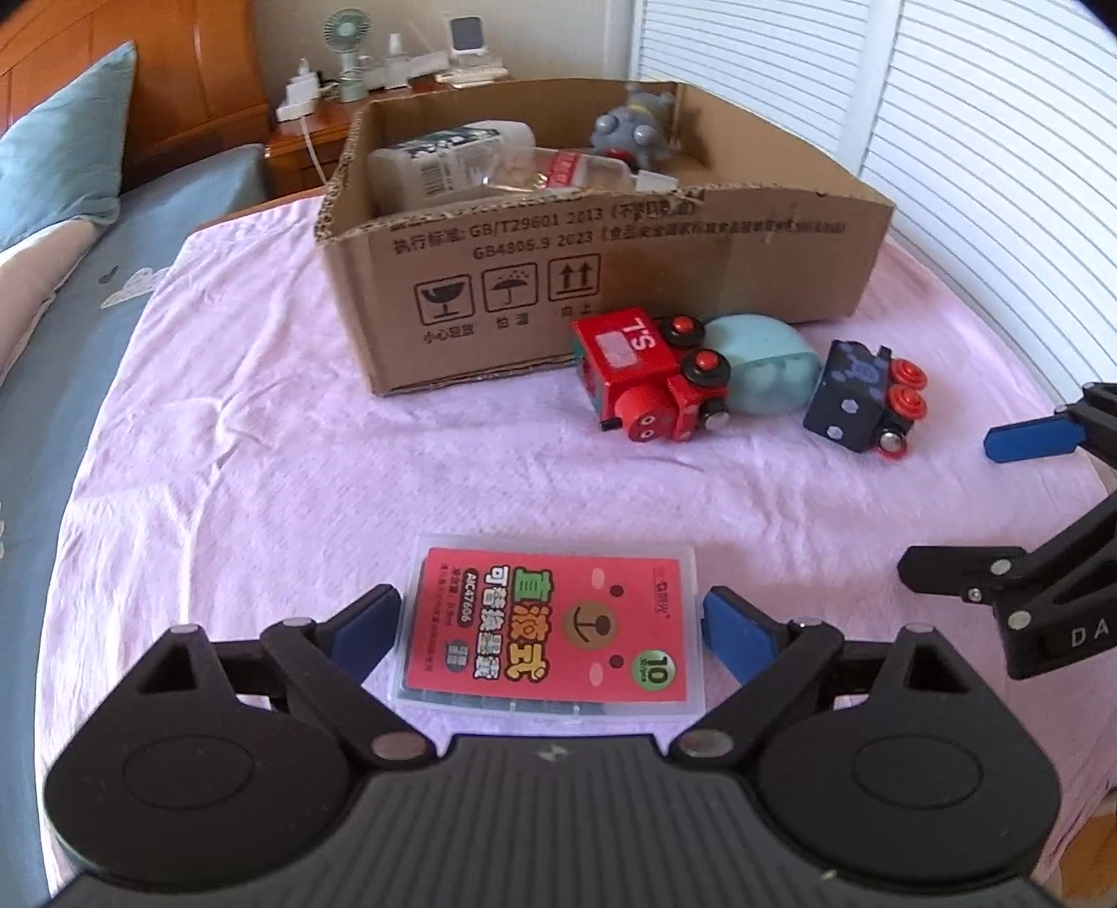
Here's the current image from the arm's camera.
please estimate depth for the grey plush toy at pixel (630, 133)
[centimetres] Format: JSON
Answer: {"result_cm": 30.3}
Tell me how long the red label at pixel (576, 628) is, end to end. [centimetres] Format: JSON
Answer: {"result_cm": 7.7}
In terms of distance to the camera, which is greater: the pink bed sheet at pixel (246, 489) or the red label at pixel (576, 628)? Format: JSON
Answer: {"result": "pink bed sheet"}
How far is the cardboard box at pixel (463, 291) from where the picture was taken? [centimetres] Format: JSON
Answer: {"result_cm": 17.7}
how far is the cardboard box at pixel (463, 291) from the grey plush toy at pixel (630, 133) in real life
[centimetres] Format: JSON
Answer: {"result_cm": 22.6}
